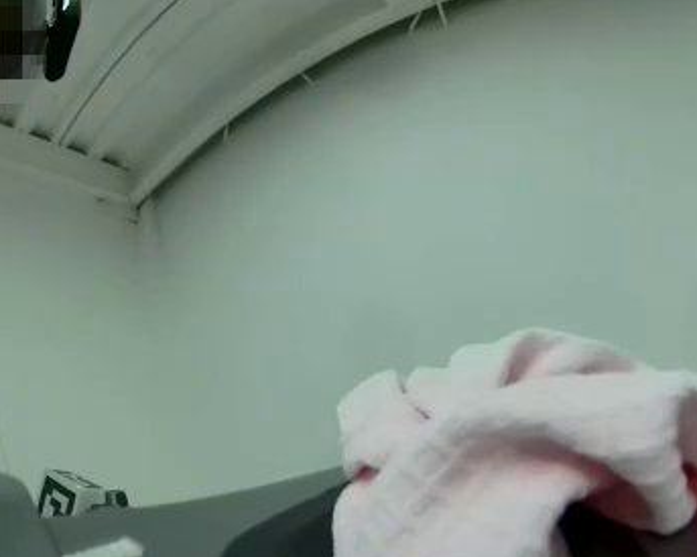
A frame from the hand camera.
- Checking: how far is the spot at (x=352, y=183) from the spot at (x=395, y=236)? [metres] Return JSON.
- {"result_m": 0.36}
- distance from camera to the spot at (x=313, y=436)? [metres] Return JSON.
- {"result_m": 1.35}
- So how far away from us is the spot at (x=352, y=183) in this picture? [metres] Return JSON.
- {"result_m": 1.50}
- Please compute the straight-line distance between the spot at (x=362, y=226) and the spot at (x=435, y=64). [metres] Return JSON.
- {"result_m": 0.96}
